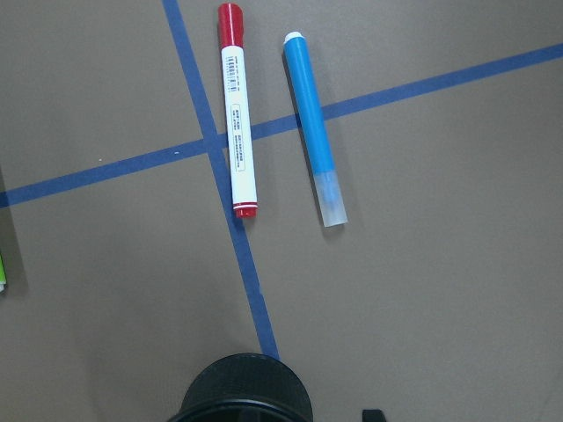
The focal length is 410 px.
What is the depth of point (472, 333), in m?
0.269
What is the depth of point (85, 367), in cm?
25.4
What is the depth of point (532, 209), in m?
0.281
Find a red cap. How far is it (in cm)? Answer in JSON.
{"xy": [231, 28], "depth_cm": 27.3}
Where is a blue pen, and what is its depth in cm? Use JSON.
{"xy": [331, 204], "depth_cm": 26.5}
